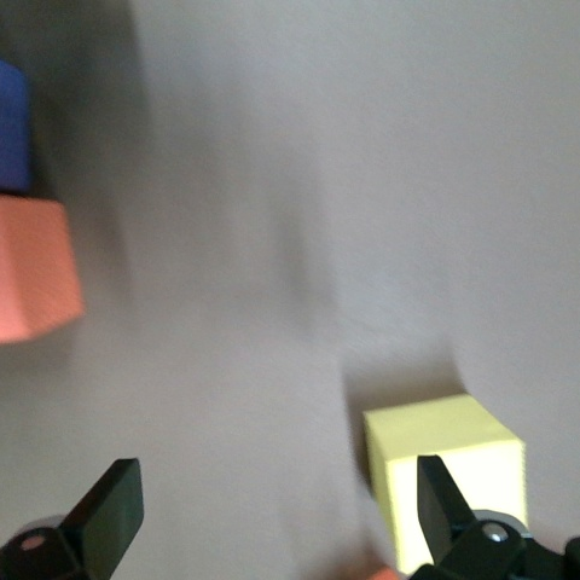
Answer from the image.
To crop this photo so the yellow cube located at (451,428) is cut out but the orange block located at (0,283) stays in, which side should be trimmed: left or right?
Answer:
right
Which would a vertical shutter slit moving right-to-left across the frame expose last, the orange block located at (0,283) or the yellow cube located at (451,428)?
Answer:
the orange block
